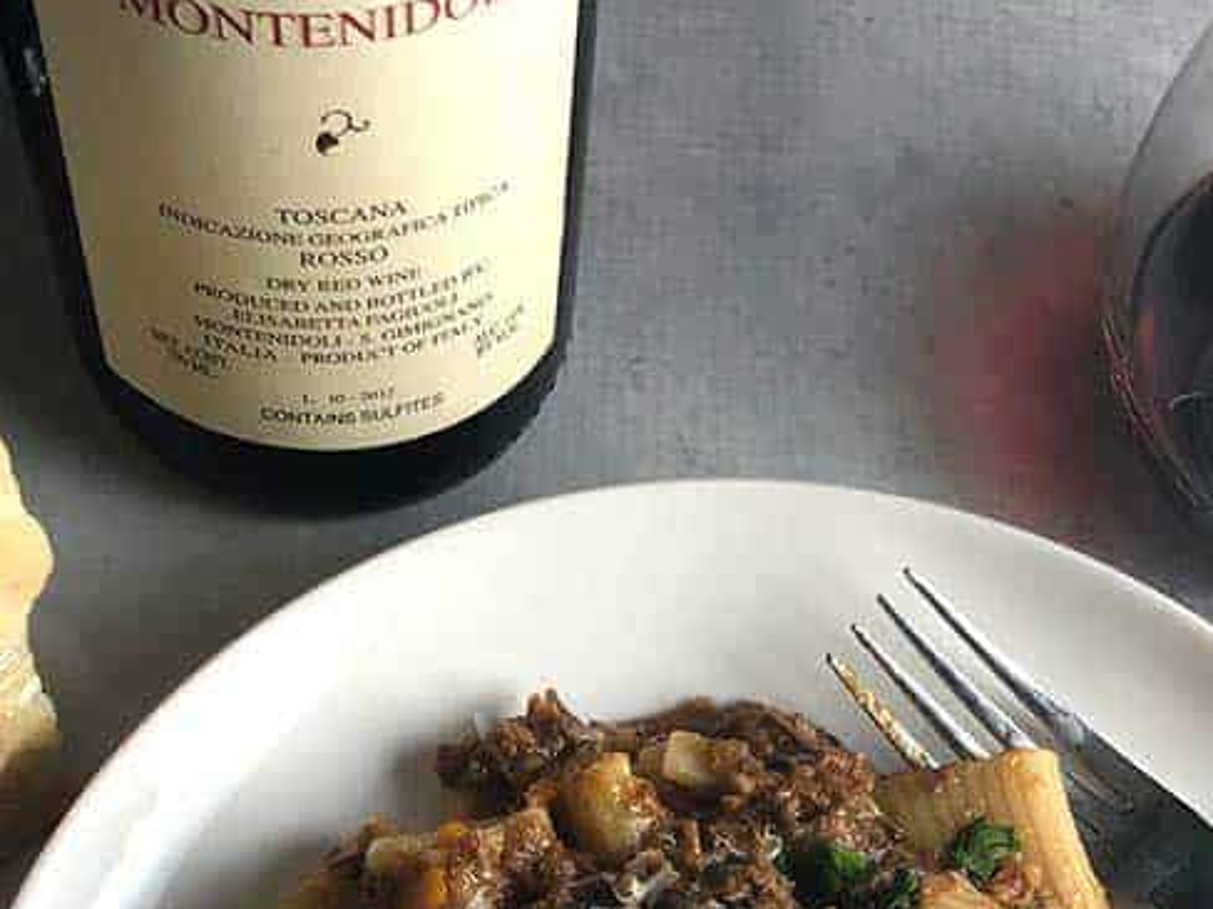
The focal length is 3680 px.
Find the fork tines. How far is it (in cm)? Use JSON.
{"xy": [978, 701], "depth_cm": 54.9}
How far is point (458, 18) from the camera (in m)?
0.486
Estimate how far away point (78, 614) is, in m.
0.589
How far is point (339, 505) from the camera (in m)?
0.596
